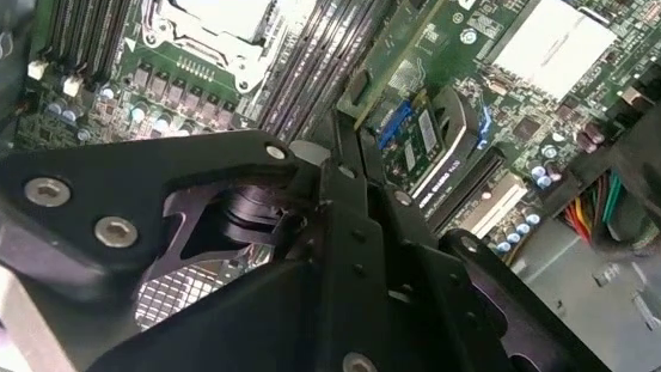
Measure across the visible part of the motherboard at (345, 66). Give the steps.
Real span ≈ 32.7 cm
Edges: (30, 66), (647, 66)
Apparent span = 647 − 30 = 617 px
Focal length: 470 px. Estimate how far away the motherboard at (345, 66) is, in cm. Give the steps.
Depth = focal length × real span ÷ apparent span = 470 × 32.7 ÷ 617 = 24.9 cm
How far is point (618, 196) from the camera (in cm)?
25.1
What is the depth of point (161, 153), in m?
0.093
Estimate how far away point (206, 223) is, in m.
0.106
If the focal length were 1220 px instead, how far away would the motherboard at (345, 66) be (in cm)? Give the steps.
Depth = focal length × real span ÷ apparent span = 1220 × 32.7 ÷ 617 = 64.7 cm
